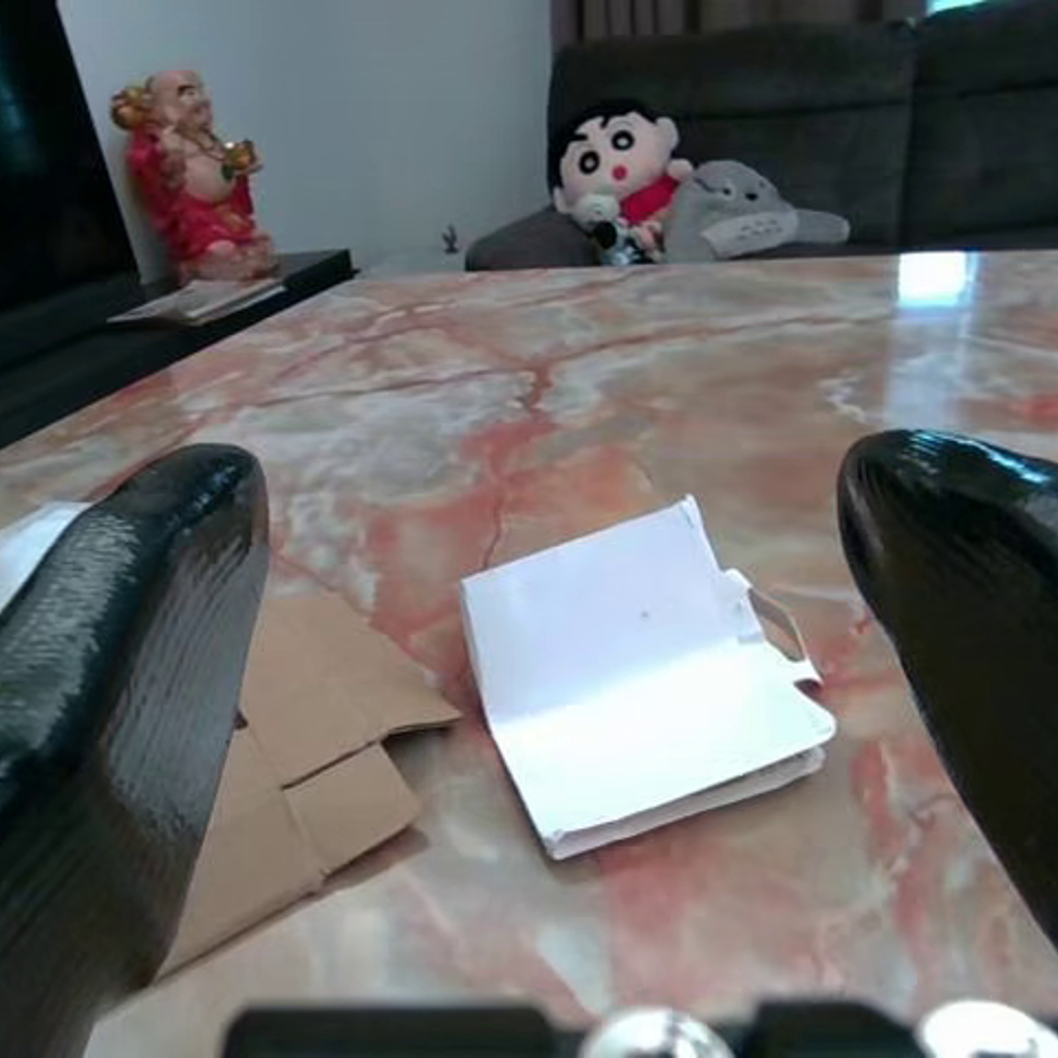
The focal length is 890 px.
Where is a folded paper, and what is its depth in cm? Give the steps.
Pixel: (638, 664)
Edges: (592, 533), (695, 815)
Apparent span = √((695 − 592)² + (815 − 533)²) = 300 px
Real span ≈ 9.2 cm
Distance from the camera = focal length × real span / apparent span = 890 × 9.2 / 300 = 27.3 cm
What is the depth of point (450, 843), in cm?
24.3
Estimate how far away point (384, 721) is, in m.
0.289
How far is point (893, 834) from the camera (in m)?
0.224
